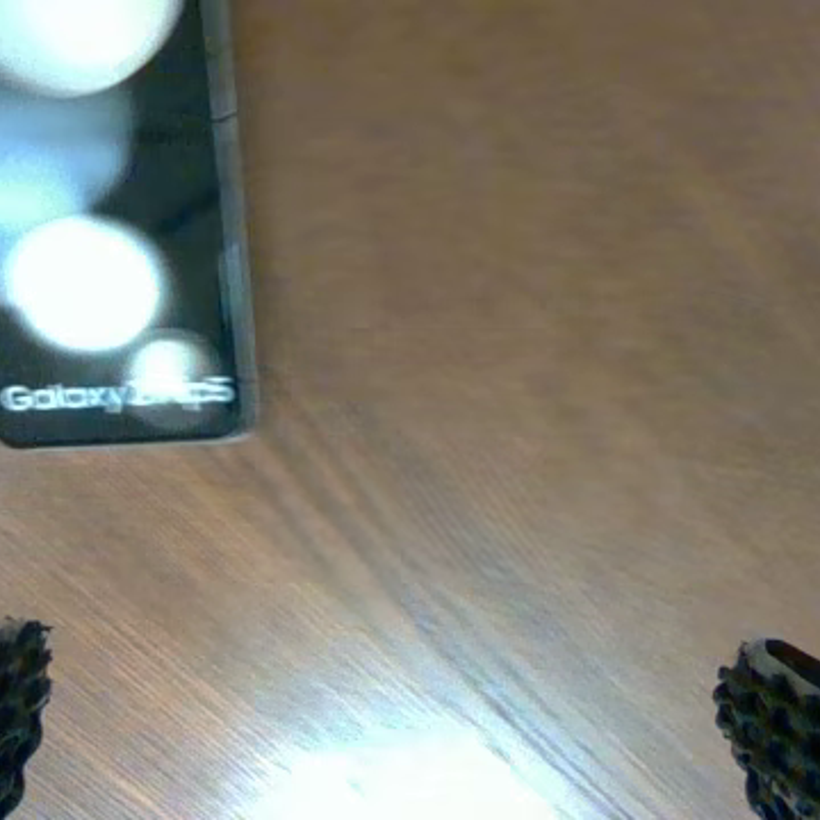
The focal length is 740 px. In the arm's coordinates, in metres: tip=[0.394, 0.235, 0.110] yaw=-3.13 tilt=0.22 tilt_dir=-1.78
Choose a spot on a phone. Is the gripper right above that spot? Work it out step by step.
Phone: pixel (78, 89)
Where the gripper would land: (378, 427)
Error right in the image ≈ -0.071 m
Error up in the image ≈ 0.087 m
Image right, in the arm's axes = (cos(yaw), sin(yaw)) = (cos(-3.13), sin(-3.13)) = (-1.000, -0.012)
Image up, in the arm's axes = (-sin(yaw), cos(yaw)) = (0.012, -1.000)
Move = error right * image right + error up * image up = -0.071 * (-1.000, -0.012) + 0.087 * (0.012, -1.000) = (0.072, -0.086) m
Target = tip + move = (0.394, 0.235) + (0.072, -0.086) = (0.466, 0.149) m
Length of the move = sqrt(0.072^2 + (-0.086)^2) = 0.112 m
Lined up (within 0.02 m)? 0.112 >= 0.02, so no
